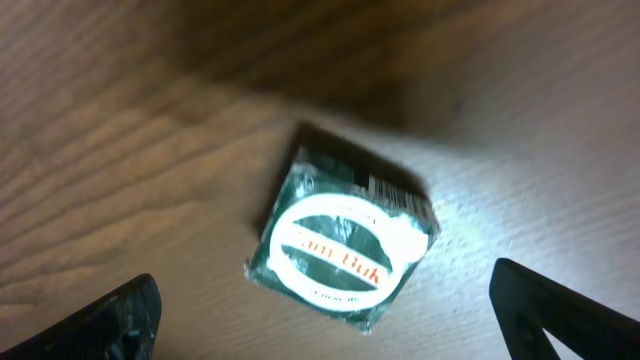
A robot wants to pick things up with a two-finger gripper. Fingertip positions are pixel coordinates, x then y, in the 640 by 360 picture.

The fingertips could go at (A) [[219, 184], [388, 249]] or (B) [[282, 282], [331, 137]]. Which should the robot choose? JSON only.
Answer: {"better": "B", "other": "finger_hits_object"}

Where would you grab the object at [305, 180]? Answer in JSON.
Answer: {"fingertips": [[256, 194], [424, 272]]}

